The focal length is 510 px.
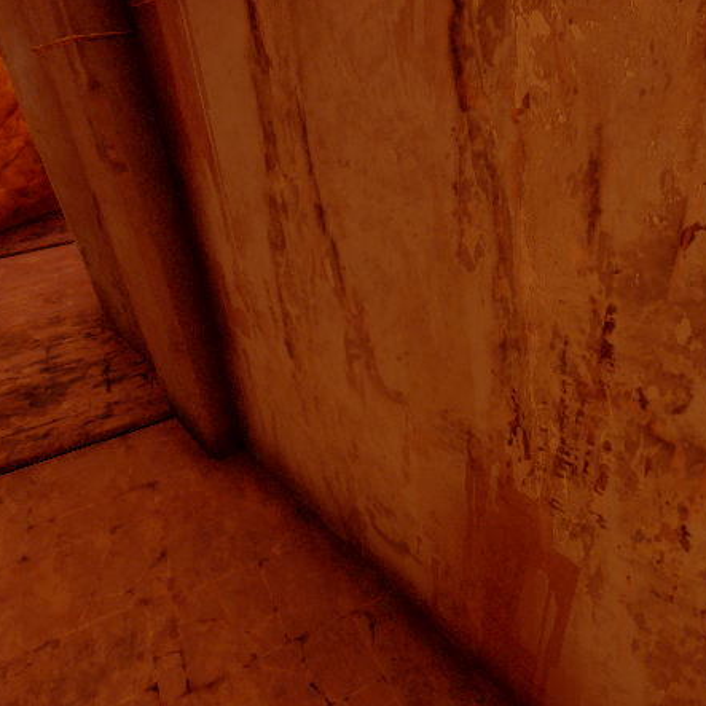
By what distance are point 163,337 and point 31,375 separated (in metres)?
3.01

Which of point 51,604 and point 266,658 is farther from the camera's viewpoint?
point 51,604

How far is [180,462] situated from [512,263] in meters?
3.60

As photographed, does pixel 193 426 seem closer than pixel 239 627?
No

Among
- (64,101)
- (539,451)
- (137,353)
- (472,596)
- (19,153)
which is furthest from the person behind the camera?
(19,153)

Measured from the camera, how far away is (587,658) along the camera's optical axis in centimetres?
195

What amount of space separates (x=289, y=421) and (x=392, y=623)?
1.36 metres

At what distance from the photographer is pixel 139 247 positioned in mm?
3337

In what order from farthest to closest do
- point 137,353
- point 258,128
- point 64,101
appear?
point 137,353
point 64,101
point 258,128

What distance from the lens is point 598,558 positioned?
66.7 inches

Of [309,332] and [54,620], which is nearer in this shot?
[309,332]

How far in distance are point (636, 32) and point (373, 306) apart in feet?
4.10

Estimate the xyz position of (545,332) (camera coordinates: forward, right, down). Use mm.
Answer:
(1495, 559, -58)

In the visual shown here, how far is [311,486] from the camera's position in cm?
352

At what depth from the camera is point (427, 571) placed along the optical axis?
2681mm

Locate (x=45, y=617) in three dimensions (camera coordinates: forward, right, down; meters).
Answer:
(3.17, -1.96, 1.68)

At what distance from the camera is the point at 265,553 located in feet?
11.3

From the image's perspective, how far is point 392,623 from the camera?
2.94m

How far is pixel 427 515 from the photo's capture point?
2446 mm

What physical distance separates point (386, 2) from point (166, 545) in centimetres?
346

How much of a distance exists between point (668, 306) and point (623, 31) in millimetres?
593

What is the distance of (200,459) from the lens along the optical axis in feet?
14.1

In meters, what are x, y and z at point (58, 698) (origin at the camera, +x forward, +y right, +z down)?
(2.74, -1.63, 1.91)
